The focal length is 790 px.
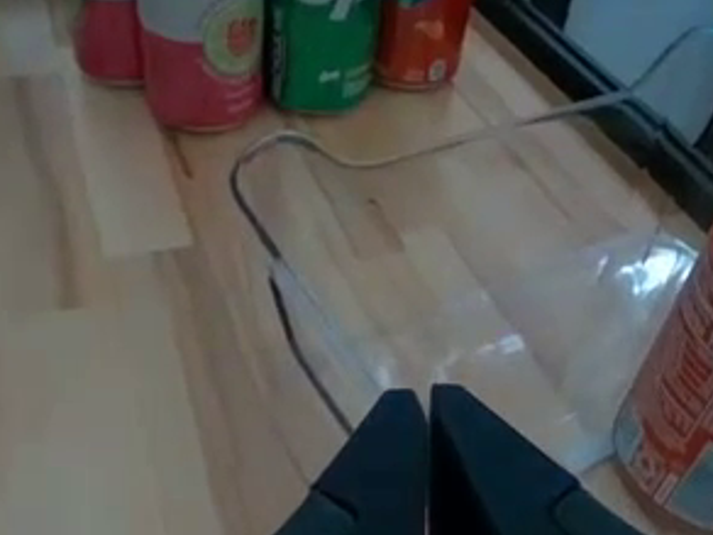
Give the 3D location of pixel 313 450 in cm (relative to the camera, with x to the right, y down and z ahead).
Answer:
(-1.6, 6.8, 29.4)

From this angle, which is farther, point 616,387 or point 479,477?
point 616,387

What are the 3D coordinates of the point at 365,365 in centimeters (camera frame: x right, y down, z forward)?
(0.3, 4.0, 32.7)

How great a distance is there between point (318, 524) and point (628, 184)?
1.331 ft

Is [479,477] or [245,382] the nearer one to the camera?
[479,477]

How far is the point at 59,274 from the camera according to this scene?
349mm

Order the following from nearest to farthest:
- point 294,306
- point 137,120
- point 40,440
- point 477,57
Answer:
point 40,440 → point 294,306 → point 137,120 → point 477,57

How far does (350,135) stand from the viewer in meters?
0.450

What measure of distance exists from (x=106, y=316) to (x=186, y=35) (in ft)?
0.487

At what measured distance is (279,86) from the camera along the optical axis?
0.446 meters

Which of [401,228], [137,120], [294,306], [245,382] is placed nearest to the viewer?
[245,382]

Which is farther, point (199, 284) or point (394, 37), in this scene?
point (394, 37)

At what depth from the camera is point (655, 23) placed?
260.4cm

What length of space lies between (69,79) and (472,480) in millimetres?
454

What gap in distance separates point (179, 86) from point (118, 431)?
0.195 m

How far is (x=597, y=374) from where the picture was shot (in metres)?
0.334

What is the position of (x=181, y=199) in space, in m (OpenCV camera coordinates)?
(-0.088, -0.034, 0.395)

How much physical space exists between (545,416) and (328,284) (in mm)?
111

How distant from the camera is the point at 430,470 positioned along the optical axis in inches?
3.29

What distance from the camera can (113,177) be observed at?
1.325 ft

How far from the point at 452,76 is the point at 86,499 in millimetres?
346

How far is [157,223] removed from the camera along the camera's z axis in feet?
1.250

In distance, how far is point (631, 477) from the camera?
0.296 meters
